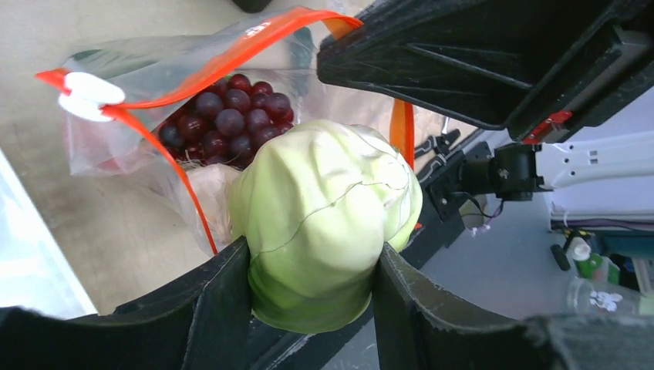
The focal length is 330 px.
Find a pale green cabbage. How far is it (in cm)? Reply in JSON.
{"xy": [325, 194], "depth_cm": 11.5}
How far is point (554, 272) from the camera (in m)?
0.780
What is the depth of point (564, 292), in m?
0.803
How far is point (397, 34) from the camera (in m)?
0.119
